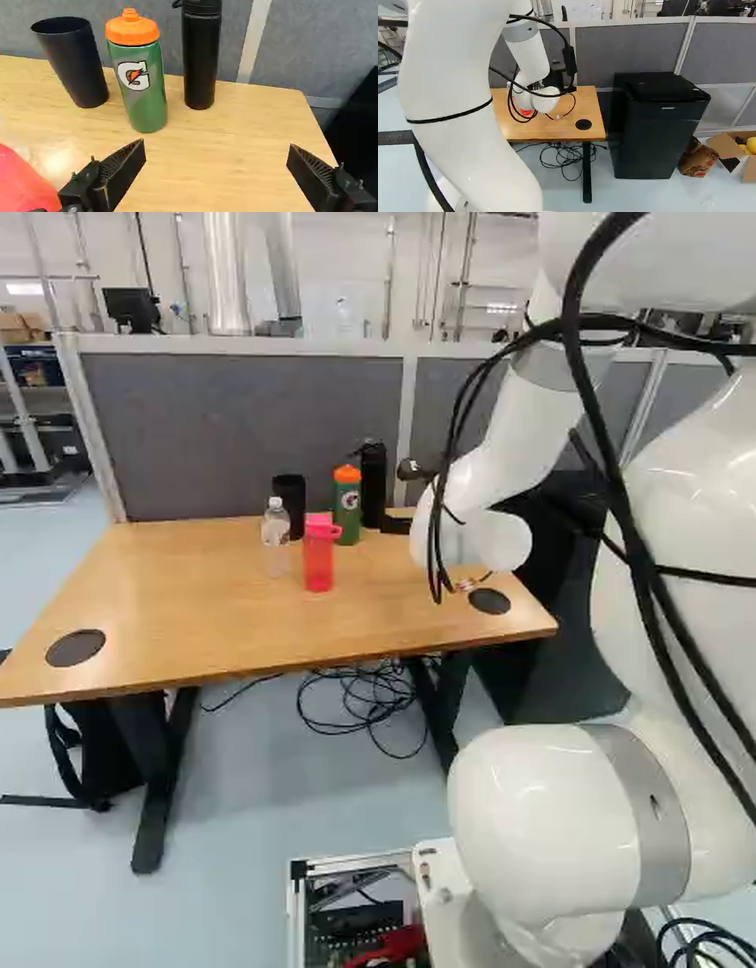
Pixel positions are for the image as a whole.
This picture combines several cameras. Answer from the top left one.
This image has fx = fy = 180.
Estimate the true distance between the grey partition at (355, 0) and the dark cup at (81, 62). About 58.8 cm.
What is the depth value of the black bottle at (200, 51)? Estimated at 33.7 cm.
Give me the width of the dark cup at (81, 62), please. Close to 8.4 cm.
How do the dark cup at (81, 62) and the pink bottle at (7, 186) compare, which is closer to the camera? It looks like the pink bottle is nearer.
